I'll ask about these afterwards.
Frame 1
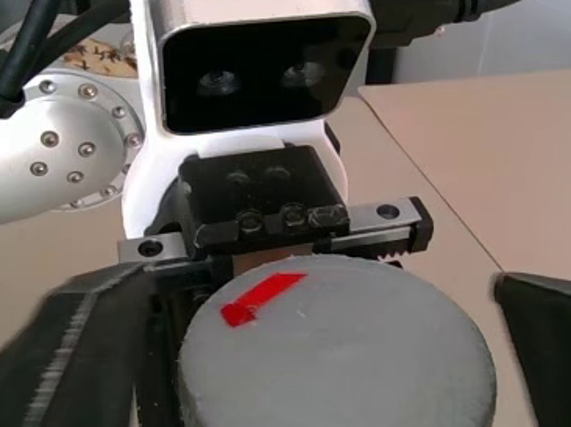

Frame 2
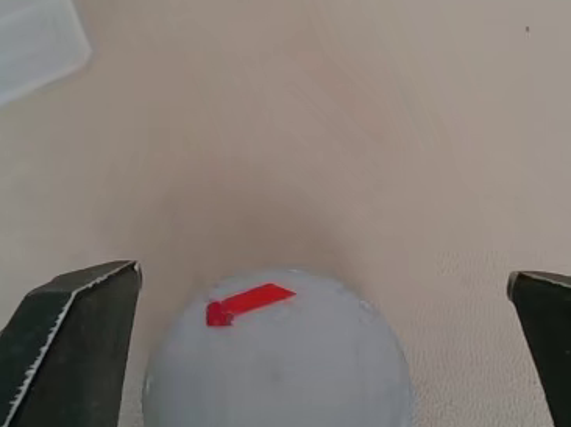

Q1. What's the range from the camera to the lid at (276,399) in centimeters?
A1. about 10.0 cm

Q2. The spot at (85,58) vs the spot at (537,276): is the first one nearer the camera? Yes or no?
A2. no

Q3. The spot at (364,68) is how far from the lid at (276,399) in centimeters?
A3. about 10.3 cm

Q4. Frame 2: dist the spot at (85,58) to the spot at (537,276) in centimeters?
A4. about 13.1 cm

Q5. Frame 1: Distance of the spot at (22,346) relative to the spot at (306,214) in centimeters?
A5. about 7.9 cm

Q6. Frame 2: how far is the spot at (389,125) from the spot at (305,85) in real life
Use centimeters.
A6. about 2.6 cm

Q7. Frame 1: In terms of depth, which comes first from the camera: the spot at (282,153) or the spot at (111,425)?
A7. the spot at (111,425)

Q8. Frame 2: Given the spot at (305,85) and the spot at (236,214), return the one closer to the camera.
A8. the spot at (236,214)

